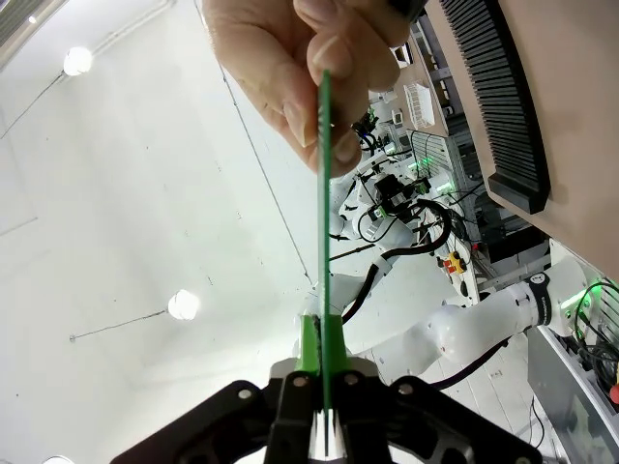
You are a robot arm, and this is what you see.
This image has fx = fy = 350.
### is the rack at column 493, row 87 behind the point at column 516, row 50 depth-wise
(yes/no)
yes

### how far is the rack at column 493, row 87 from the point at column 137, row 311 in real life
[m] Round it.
5.8 m

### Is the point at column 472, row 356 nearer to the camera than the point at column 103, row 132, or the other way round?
the point at column 472, row 356

